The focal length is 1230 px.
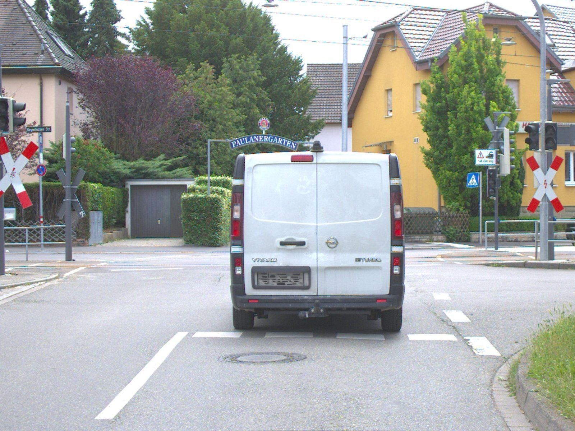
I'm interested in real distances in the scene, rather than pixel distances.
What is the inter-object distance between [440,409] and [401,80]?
1961 inches

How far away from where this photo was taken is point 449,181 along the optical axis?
2053 inches

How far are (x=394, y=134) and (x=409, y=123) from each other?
1.60 meters

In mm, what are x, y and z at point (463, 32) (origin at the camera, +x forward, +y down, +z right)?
(54605, -8065, 7838)

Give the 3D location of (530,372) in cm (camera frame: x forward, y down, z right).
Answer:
(976, 125, 193)

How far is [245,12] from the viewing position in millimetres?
65786

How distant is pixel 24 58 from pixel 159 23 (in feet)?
45.2

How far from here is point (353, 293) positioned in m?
12.4

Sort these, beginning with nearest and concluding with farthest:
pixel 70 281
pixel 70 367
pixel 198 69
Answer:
pixel 70 367, pixel 70 281, pixel 198 69

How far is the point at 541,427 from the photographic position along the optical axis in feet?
26.6

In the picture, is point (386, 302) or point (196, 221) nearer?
point (386, 302)

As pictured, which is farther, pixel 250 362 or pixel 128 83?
pixel 128 83

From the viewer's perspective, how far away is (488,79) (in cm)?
5146

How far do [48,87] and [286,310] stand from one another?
45.1 metres

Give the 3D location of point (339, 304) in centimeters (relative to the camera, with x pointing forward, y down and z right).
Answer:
(1227, 88, 52)

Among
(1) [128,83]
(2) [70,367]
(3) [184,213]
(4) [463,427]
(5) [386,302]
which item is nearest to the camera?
(4) [463,427]

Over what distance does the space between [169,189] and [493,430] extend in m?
43.8

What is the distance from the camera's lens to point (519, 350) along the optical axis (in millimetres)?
12061

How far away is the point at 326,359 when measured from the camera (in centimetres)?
1124

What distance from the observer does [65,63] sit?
55.1 meters

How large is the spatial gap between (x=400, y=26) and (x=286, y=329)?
4497 centimetres

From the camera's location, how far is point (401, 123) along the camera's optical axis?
58.1 m
